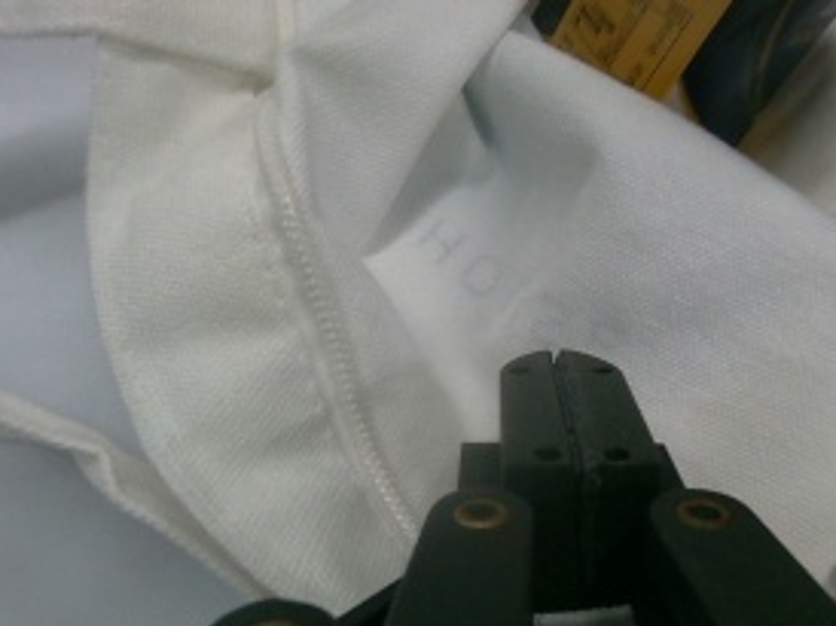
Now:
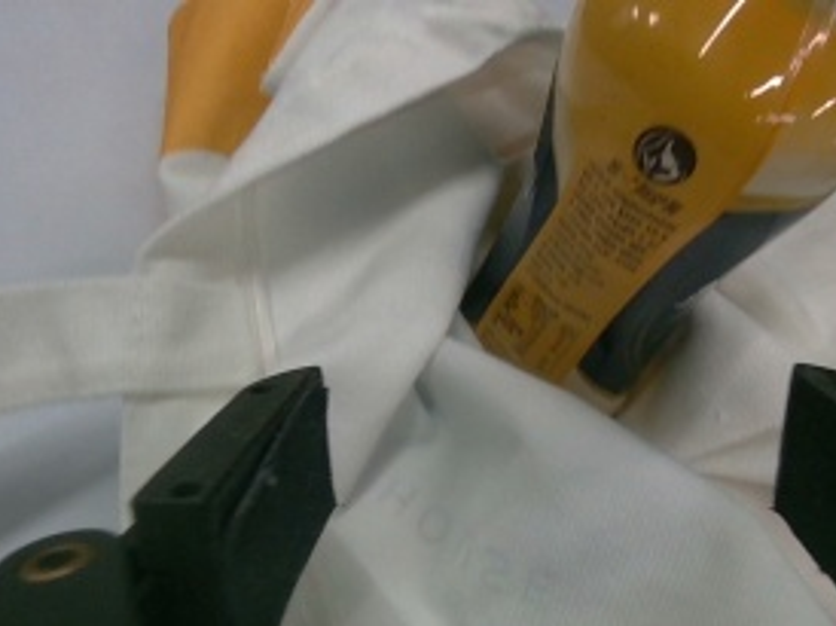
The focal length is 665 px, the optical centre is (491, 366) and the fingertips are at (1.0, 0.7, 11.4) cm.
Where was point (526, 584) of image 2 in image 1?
[587, 339]
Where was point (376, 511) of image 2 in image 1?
[414, 257]
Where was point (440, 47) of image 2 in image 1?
out of view
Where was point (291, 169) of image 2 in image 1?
out of view
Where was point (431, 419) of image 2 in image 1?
[488, 153]
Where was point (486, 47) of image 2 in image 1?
out of view
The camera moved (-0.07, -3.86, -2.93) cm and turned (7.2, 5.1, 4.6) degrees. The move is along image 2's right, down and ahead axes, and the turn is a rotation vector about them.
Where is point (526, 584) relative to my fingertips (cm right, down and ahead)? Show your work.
Match in image 1: (587, 339)
Lens distortion: small
Without the rotation = (587, 339) rotated by (-7.2, -5.1, -4.6) degrees = (528, 417)
Parallax in y = 417 - 584 = -167 px
Pixels from centre = 417 - 366 = 51 px
Depth = (focal length * move down - pixels from centre * move ahead) / parallax = (665 * (-3.86) - 51 * (-2.93)) / (-167) = (-2566.9 - (-149.43)) / (-167) = -2417.47 / (-167) = 14.5 cm
Right of the camera = (x - centre x) * depth / focal length = (526 - 491) * 14.5 / 665 = 0.8 cm
Down from the camera = (y - centre y) * depth / focal length = (584 - 366) * 14.5 / 665 = 4.8 cm
Offset = (right, down, depth) - fingertips = (0.8, 4.8, 14.5) - (1.0, 0.7, 11.4) = (-0.2, 4.1, 3.1) cm
Between the fingers? no
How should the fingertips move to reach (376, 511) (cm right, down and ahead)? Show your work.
Match in image 1: (414, 257)
Lens distortion: small
Without the rotation = (414, 257) rotated by (-7.2, -5.1, -4.6) degrees = (349, 349)
Parallax in y = 349 - 511 = -162 px
Pixels from centre = 349 - 366 = -17 px
Depth = (focal length * move down - pixels from centre * move ahead) / parallax = (665 * (-3.86) - (-17) * (-2.93)) / (-162) = (-2566.9 - 49.81) / (-162) = -2616.71 / (-162) = 16.2 cm
Right of the camera = (x - centre x) * depth / focal length = (376 - 491) * 16.2 / 665 = -2.8 cm
Down from the camera = (y - centre y) * depth / focal length = (511 - 366) * 16.2 / 665 = 3.5 cm
Offset = (right, down, depth) - fingertips = (-2.8, 3.5, 16.2) - (1.0, 0.7, 11.4) = (-3.8, 2.8, 4.8) cm
Between the fingers? no
